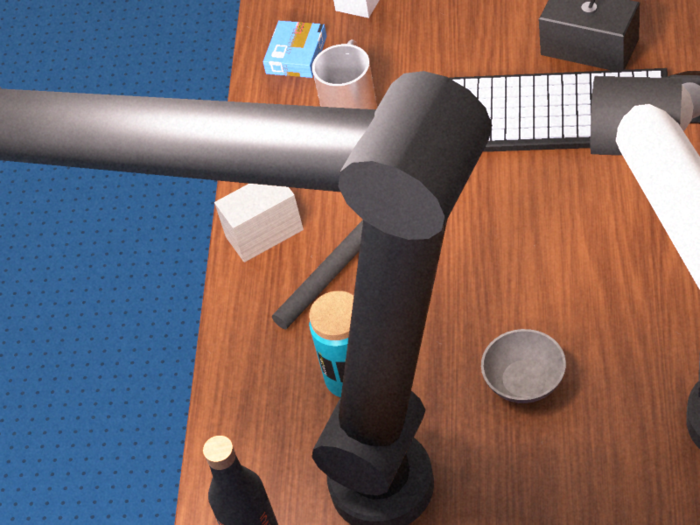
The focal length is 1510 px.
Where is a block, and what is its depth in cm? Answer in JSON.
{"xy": [258, 218], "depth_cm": 192.1}
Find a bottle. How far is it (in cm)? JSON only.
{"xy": [235, 487], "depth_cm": 156.3}
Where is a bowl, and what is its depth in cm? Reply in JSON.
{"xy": [523, 365], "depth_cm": 180.7}
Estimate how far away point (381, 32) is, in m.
2.19
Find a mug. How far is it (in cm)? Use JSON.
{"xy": [342, 72], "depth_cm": 208.0}
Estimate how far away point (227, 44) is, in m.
3.25
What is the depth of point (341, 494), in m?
1.70
